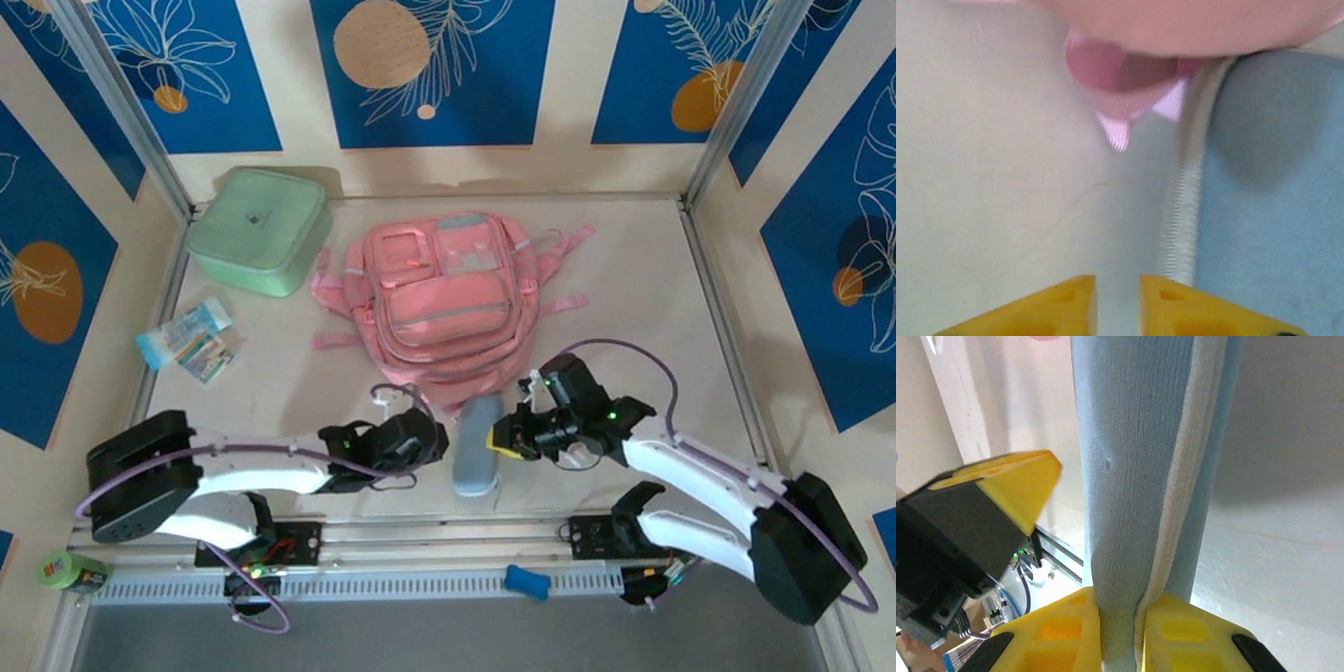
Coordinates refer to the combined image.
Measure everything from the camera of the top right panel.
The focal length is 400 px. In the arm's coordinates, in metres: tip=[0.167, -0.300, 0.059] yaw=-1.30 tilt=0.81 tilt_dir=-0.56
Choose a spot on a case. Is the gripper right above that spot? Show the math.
Case: at (1310, 210)
Spot straight below the gripper: (1034, 263)
Gap right in the image ≈ 0.062 m
Gap up in the image ≈ 0.016 m
Image right, in the arm's axes = (cos(yaw), sin(yaw)) = (cos(-1.30), sin(-1.30)) = (0.267, -0.964)
Image up, in the arm's axes = (-sin(yaw), cos(yaw)) = (0.964, 0.267)
Move = gap right * image right + gap up * image up = 0.062 * (0.267, -0.964) + 0.016 * (0.964, 0.267) = (0.032, -0.055) m
Goal = tip + move = (0.167, -0.300) + (0.032, -0.055) = (0.199, -0.355) m
Distance to move = sqrt(0.032^2 + (-0.055)^2) = 0.064 m
Lined up (within 0.02 m)? 0.064 >= 0.02, so no
